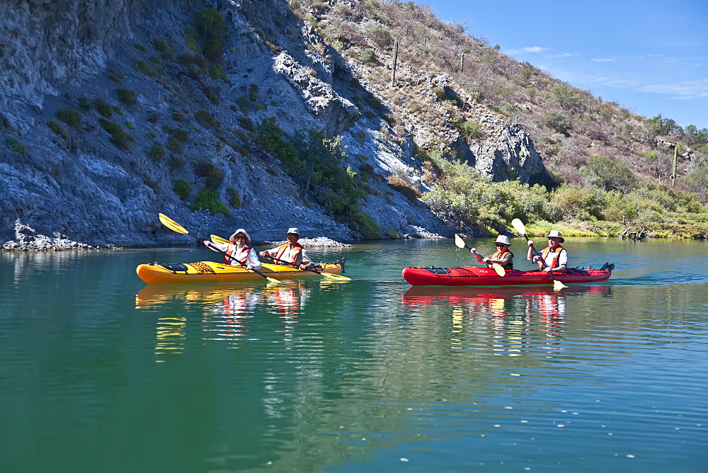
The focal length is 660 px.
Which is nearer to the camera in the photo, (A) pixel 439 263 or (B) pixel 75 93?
(A) pixel 439 263

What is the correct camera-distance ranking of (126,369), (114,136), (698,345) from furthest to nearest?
1. (114,136)
2. (698,345)
3. (126,369)

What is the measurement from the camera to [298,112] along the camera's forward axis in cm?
4191

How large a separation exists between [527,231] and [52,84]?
32031 millimetres

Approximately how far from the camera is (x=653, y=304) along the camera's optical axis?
1568 cm

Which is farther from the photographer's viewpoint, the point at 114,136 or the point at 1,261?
the point at 114,136

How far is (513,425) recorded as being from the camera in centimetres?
671

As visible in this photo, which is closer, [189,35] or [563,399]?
[563,399]

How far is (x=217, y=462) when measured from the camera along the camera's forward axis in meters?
5.73

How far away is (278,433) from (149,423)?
1.33 meters

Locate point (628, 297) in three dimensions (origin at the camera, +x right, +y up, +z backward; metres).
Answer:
(7.05, -1.57, -16.89)

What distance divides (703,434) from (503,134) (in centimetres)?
5213

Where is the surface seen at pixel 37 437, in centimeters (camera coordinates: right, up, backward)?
(-297, -189, -618)

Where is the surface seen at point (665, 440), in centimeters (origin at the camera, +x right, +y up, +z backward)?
(301, -197, -635)

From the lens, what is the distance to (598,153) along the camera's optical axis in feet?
244

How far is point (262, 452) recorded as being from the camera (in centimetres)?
597

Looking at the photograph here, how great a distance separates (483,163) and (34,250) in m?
38.4

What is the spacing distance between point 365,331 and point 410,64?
53.7 meters

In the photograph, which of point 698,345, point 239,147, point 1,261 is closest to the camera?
point 698,345

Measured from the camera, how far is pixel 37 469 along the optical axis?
5.50 metres

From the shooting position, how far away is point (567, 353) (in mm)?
10086

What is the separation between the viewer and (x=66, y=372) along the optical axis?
8.44 m

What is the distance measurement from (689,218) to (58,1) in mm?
49135
